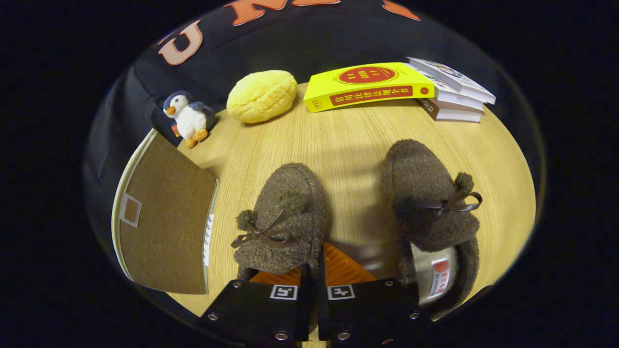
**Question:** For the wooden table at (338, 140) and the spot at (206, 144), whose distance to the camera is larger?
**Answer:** spot at (206, 144)

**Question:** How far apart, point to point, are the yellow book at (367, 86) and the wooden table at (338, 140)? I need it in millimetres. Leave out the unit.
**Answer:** 135

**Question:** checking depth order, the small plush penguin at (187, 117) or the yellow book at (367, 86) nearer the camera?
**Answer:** yellow book

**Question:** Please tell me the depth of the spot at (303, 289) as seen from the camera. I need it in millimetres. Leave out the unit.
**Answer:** 68

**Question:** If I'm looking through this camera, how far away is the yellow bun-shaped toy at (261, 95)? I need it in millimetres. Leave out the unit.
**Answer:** 258

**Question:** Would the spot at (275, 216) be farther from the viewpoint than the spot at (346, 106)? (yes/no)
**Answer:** no

